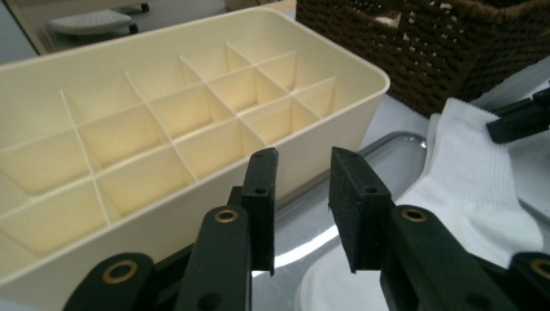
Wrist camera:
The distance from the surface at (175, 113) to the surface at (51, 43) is 165.6 cm.
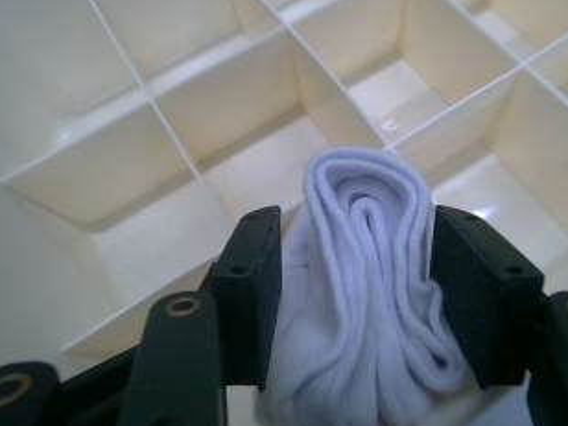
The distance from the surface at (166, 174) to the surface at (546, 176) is 15.6 cm.
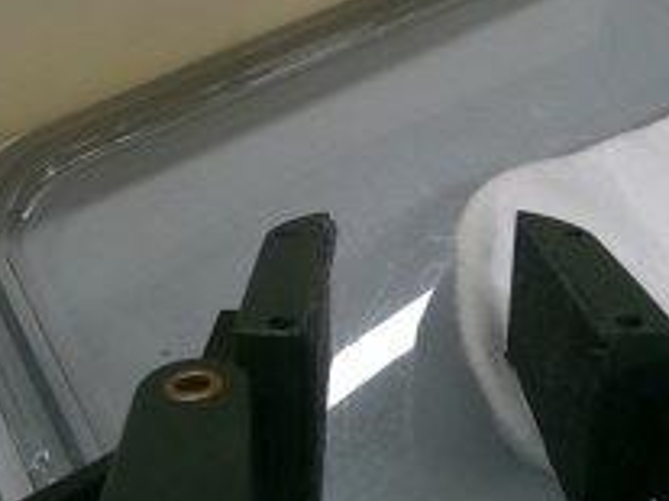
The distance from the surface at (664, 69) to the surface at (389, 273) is 9.5 cm.
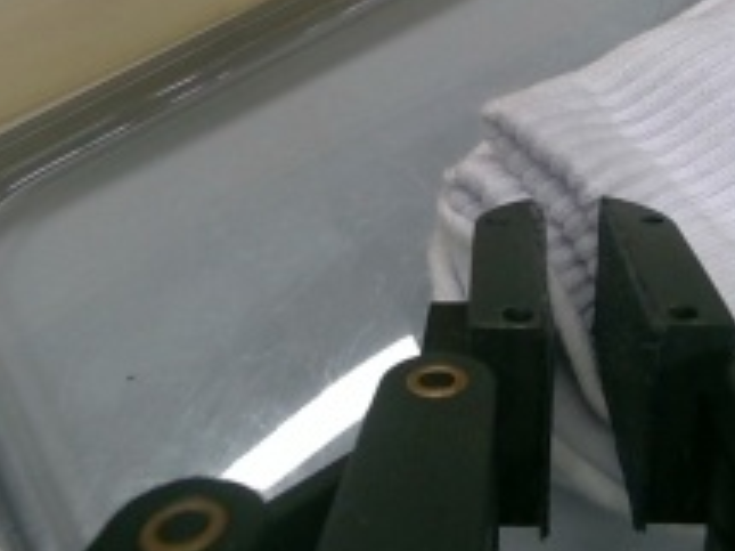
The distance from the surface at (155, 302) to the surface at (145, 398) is 1.7 cm.
